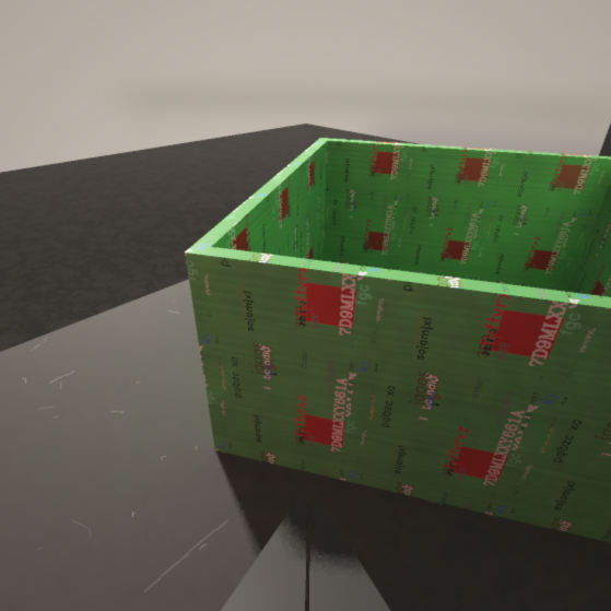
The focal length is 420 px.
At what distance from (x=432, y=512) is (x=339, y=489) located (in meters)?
0.032

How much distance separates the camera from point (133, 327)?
234 mm

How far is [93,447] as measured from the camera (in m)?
0.166

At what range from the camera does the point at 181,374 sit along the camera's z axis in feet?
0.663

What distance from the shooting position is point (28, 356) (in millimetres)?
212

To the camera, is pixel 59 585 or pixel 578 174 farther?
pixel 578 174

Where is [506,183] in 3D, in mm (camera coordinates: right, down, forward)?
(115, -70, 241)

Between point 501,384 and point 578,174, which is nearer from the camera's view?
point 501,384

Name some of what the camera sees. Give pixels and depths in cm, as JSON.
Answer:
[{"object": "bin", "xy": [421, 343], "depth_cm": 11.6}]

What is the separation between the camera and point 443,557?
0.432 ft

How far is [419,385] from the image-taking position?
0.123 metres

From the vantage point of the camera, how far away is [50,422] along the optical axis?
0.578ft

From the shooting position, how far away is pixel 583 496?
0.129 meters

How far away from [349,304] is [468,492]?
0.080 meters

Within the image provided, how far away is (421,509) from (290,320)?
0.269 ft

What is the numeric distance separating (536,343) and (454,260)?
0.572 ft

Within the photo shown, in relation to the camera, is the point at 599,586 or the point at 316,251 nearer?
the point at 599,586

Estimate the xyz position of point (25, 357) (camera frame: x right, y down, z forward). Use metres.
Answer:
(-0.139, 0.026, 0.211)
